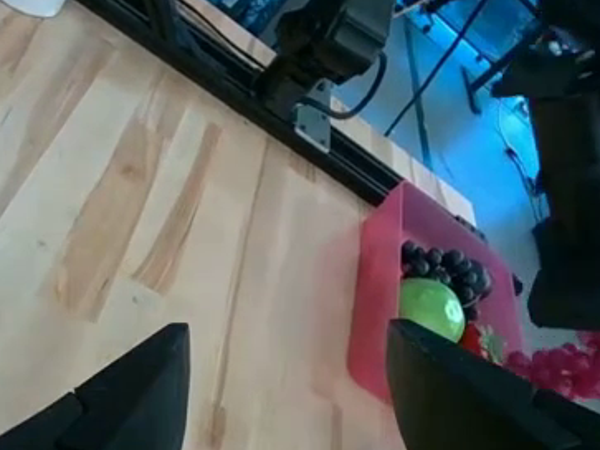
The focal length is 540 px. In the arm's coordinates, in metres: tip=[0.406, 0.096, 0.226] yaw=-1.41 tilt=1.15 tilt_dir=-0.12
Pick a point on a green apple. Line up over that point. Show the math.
Green apple: pixel (428, 303)
Where the gripper would land: below the picture
Error right in the picture ≈ 0.282 m
Error up in the picture ≈ 0.227 m
Picture right, in the arm's axes = (cos(yaw), sin(yaw)) = (cos(-1.41), sin(-1.41)) = (0.160, -0.987)
Picture up, in the arm's axes = (-sin(yaw), cos(yaw)) = (0.987, 0.160)
Move = error right * picture right + error up * picture up = 0.282 * (0.160, -0.987) + 0.227 * (0.987, 0.160) = (0.269, -0.242) m
Goal = tip + move = (0.406, 0.096) + (0.269, -0.242) = (0.675, -0.146) m
Distance to move = sqrt(0.269^2 + (-0.242)^2) = 0.362 m
Lined up before the move (within 0.02 m)? 0.362 >= 0.02, so no
